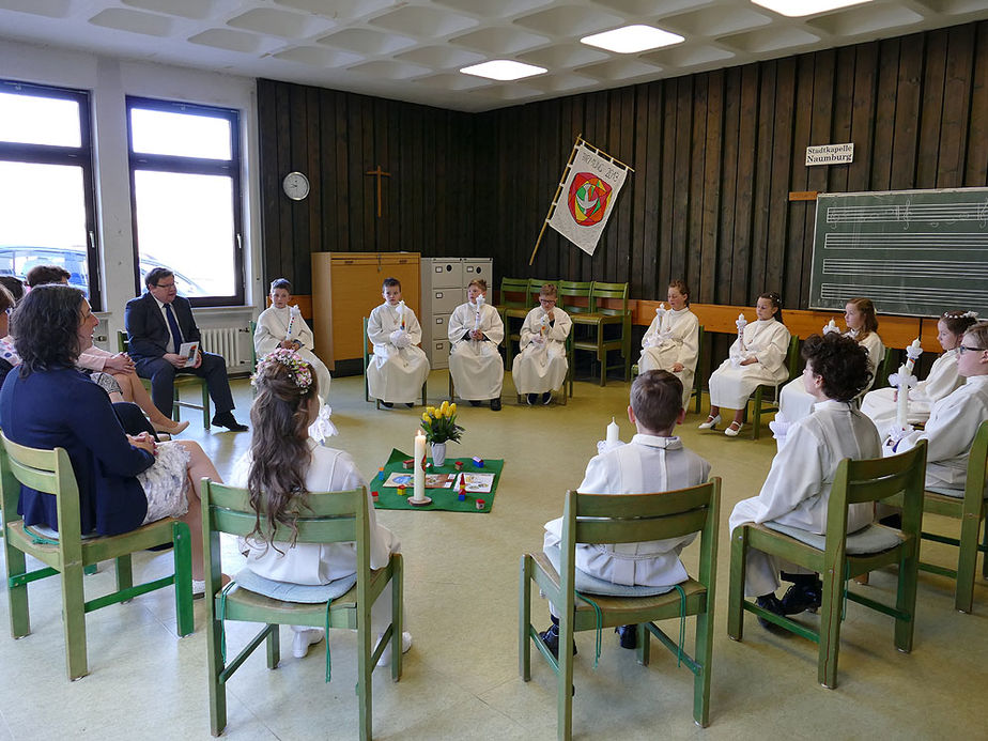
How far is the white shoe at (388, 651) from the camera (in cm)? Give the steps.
Edge pixels: (374, 646), (412, 646)
Physical size across the view ≈ 13.2 cm
Size in the image = 412 − 374 = 38 px
Focal length ≈ 800 px
Distance = focal length × physical size ÷ size in the image = 800 × 13.2 ÷ 38 = 277.9 cm
